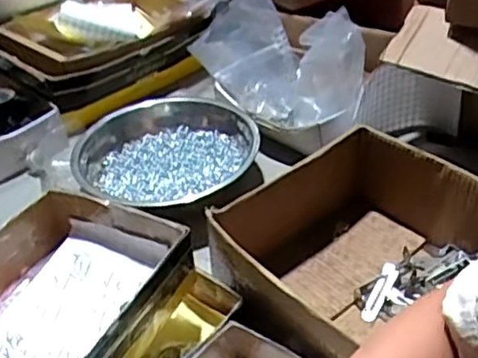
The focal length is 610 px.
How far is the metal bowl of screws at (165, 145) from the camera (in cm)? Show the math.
Endpoints: (69, 163), (260, 142)
Real size ≈ 27.2 cm
Apparent size = sqrt((260 - 69)^2 + (163 - 142)^2) = 192 px
Distance = focal length * real size / apparent size = 610 * 27.2 / 192 = 86.4 cm
